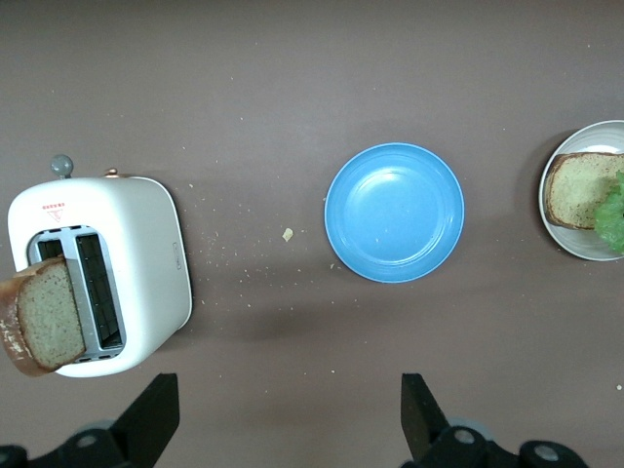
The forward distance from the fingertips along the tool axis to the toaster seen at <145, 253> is 10.5 inches.
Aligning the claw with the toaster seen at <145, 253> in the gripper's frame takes 7.2 inches left and 0.8 inches up.
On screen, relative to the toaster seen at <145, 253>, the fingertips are lower.
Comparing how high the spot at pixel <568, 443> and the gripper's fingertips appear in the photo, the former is lower.
